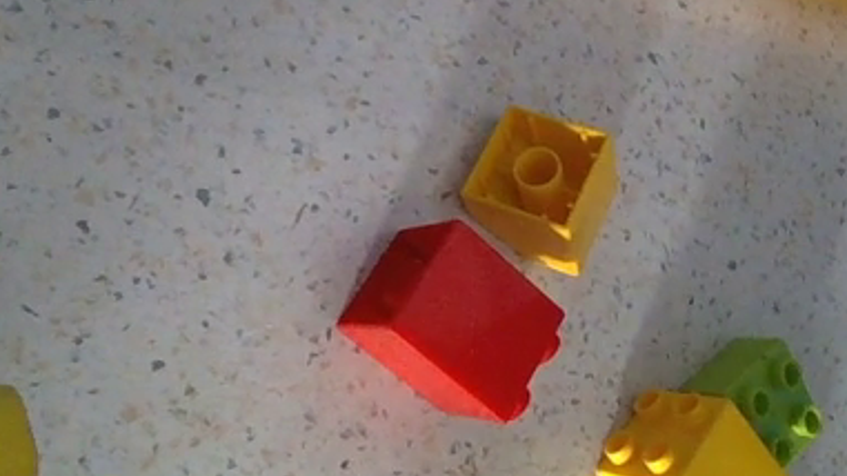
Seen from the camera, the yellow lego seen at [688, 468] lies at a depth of 22.5 centimeters.
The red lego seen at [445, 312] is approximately 4.7 centimeters in width.
